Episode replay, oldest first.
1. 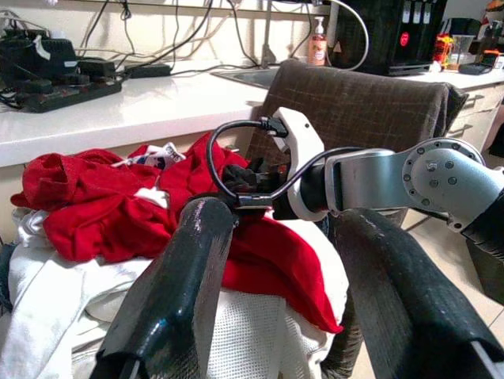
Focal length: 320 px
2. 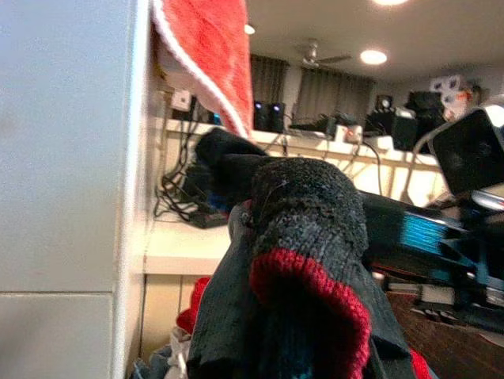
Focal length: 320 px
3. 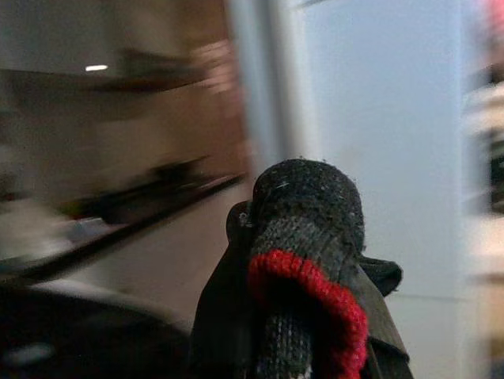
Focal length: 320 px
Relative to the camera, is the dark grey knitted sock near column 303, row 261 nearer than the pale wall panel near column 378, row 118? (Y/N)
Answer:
Y
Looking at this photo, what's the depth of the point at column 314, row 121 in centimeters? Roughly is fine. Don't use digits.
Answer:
twenty-nine centimetres
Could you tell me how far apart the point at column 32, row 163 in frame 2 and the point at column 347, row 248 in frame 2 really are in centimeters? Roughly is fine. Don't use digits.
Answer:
twenty-six centimetres
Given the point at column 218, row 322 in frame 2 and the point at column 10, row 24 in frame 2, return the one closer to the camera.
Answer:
the point at column 218, row 322 in frame 2
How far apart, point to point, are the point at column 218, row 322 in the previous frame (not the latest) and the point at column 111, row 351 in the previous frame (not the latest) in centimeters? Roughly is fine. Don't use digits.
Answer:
twenty-nine centimetres
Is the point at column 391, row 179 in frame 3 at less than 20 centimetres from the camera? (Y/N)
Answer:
N
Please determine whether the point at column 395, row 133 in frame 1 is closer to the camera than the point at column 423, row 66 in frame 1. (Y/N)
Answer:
Y
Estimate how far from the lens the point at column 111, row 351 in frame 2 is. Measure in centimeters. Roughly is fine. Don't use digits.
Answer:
twenty-nine centimetres
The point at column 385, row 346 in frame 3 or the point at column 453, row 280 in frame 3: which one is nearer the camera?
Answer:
the point at column 385, row 346 in frame 3
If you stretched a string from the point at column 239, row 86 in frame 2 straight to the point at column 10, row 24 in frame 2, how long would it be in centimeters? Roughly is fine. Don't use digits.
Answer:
twenty-one centimetres
